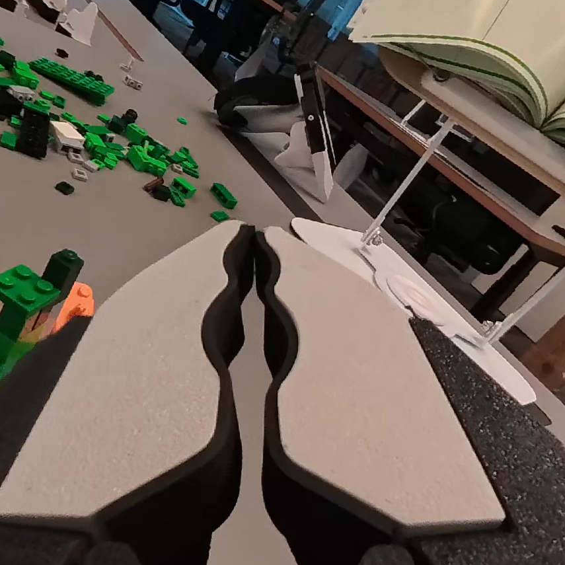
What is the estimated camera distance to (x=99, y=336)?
89 mm

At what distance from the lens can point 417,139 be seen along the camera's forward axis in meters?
1.863

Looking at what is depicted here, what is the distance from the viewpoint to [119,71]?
545 millimetres

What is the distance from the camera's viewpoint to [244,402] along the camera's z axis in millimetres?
245
